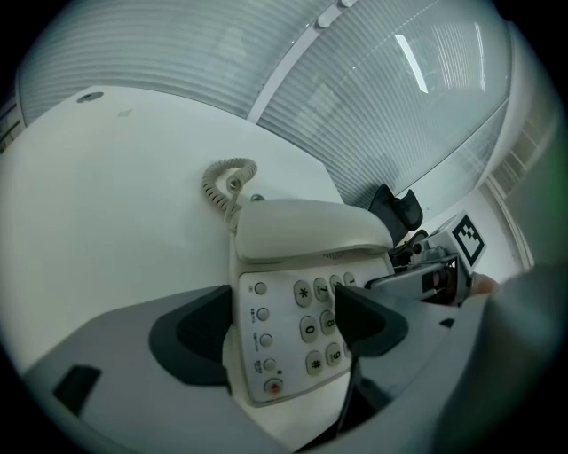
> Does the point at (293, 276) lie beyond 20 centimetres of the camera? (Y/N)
N
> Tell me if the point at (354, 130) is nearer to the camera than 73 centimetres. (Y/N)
Y
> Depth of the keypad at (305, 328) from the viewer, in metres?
~0.087 metres
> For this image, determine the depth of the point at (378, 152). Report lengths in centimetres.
~50.7 centimetres
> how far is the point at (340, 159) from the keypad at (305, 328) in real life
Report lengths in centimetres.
~62.1 centimetres
